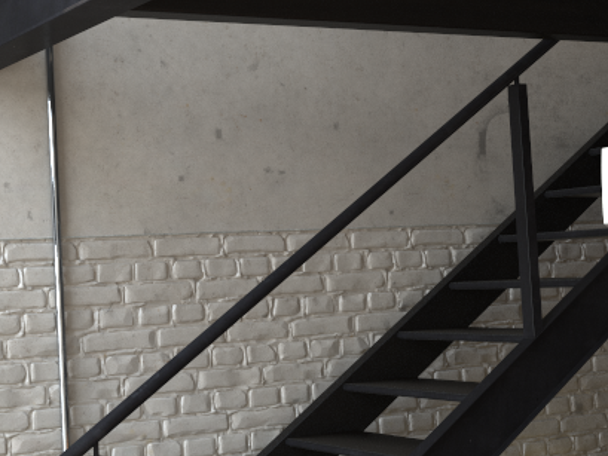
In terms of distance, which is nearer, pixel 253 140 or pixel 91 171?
pixel 91 171

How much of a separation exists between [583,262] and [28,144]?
2459mm

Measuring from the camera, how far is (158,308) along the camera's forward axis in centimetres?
448

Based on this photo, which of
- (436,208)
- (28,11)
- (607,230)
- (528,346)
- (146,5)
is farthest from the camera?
(436,208)

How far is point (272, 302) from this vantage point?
15.5ft

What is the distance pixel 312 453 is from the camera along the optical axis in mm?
4517

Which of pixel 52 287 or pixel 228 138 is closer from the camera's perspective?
pixel 52 287

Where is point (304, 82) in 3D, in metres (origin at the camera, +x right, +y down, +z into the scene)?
(0.00, -0.54, 4.85)

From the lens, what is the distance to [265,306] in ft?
15.4

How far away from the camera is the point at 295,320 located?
4777 mm

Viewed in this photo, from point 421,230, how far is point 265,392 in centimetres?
92

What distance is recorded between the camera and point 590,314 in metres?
4.29

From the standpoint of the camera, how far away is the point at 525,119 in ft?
13.7

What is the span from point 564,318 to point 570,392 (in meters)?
1.34

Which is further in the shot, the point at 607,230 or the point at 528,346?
the point at 607,230

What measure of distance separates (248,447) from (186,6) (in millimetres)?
1830

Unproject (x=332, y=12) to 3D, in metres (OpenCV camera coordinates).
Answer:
(0.08, -0.60, 3.67)

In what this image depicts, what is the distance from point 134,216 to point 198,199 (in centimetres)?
26

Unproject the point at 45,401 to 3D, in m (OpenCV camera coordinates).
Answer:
(-0.84, 0.57, 4.23)

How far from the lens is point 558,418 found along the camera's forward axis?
5.43m

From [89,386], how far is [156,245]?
1.75ft

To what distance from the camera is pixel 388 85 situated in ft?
16.6

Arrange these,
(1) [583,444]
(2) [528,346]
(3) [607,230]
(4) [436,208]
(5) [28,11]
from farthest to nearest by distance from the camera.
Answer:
(1) [583,444] → (4) [436,208] → (3) [607,230] → (2) [528,346] → (5) [28,11]
